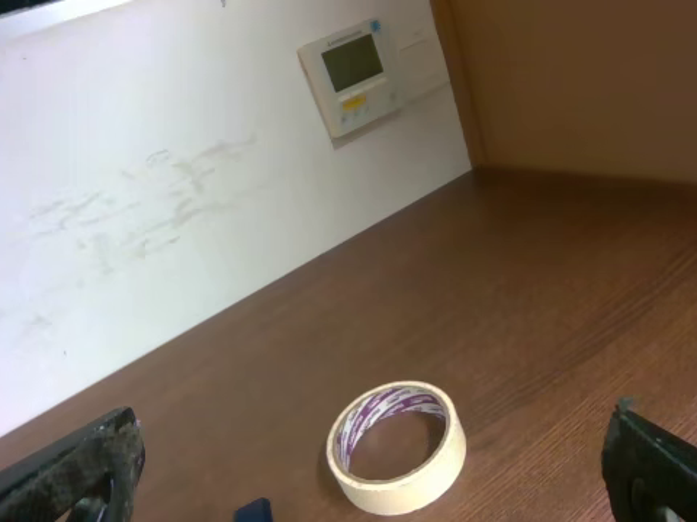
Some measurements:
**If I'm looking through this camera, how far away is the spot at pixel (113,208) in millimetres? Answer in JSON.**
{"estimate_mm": 557}

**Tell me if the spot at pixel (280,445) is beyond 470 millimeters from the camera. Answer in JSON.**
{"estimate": false}

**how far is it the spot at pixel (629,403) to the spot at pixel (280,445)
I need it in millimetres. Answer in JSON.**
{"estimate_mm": 250}

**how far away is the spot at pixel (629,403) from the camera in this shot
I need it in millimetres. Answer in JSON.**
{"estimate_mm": 285}

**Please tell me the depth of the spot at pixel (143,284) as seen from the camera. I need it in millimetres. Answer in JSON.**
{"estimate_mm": 589}

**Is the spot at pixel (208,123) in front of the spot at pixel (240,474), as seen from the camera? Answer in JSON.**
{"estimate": false}

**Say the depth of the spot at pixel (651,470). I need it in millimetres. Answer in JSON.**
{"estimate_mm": 76}

